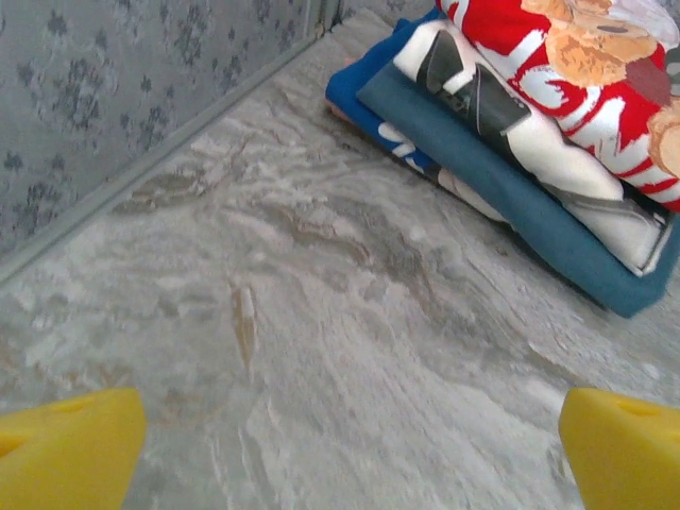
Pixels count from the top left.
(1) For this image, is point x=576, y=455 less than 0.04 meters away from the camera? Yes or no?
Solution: No.
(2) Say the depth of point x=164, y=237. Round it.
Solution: Looks like 0.26 meters.
